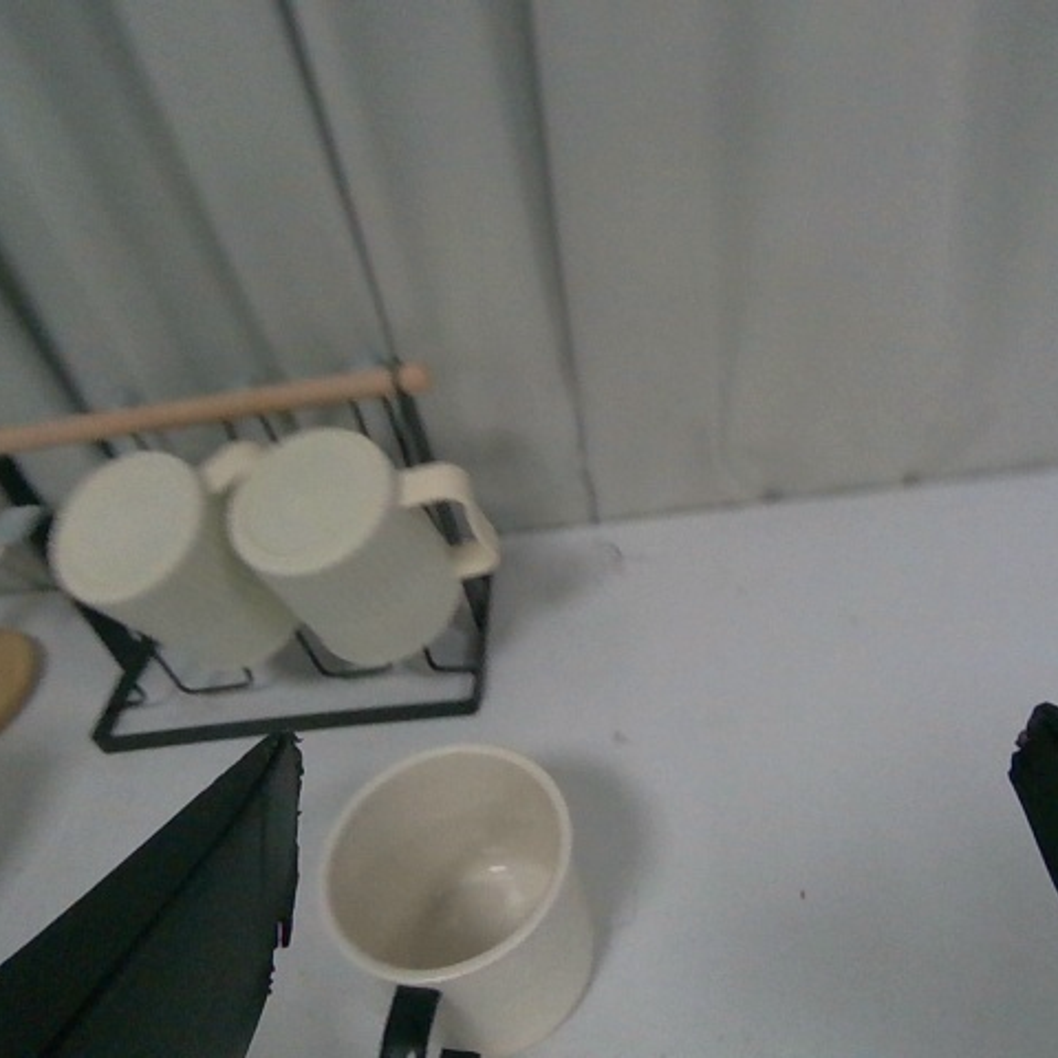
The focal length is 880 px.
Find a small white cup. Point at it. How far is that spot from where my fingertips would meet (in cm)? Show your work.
Where the fingertips would meet: at (621, 737), depth: about 10.0 cm
Small white cup: at (142, 552), depth: about 37.8 cm
Forward = object depth - fingertip depth = 37.8 - 10.0 = 27.8 cm
Right of the fingertips: about -18.5 cm
Down from the fingertips: about -1.7 cm
Total distance = sqrt(forward^2 + right^2 + down^2) = sqrt(27.8^2 + (-18.5)^2 + (-1.7)^2) = 33.4 cm
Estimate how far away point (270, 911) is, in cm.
8.9
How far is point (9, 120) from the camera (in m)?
0.38
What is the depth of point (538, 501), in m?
0.56
